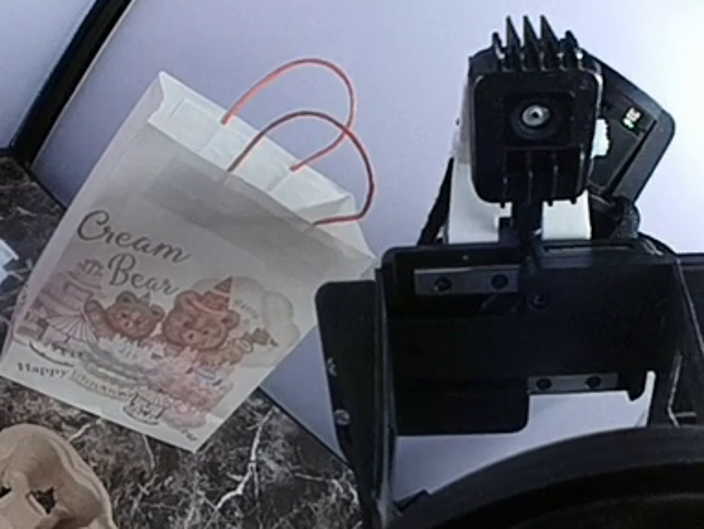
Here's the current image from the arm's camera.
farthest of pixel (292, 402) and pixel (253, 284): Pixel (292, 402).
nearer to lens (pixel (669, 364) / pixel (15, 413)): Pixel (669, 364).
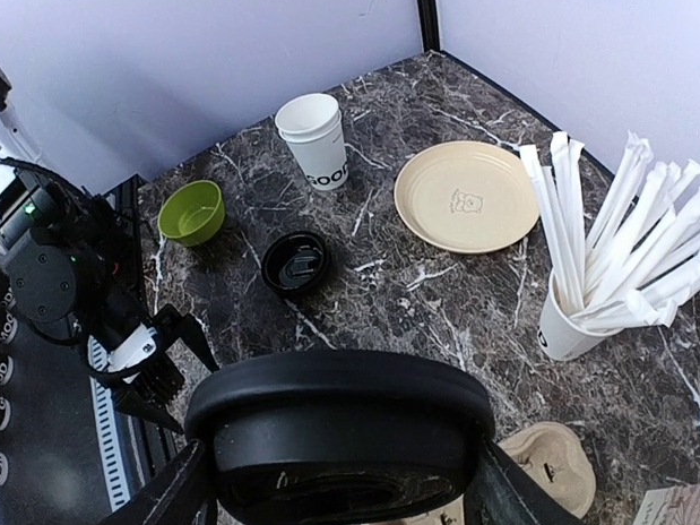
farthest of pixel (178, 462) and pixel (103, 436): Pixel (103, 436).
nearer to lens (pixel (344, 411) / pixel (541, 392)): Pixel (344, 411).
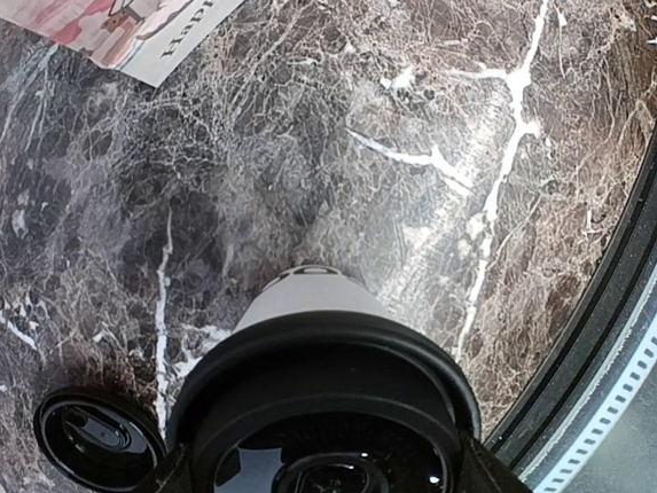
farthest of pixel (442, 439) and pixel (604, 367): Pixel (604, 367).
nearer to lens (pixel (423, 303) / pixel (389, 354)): Pixel (389, 354).
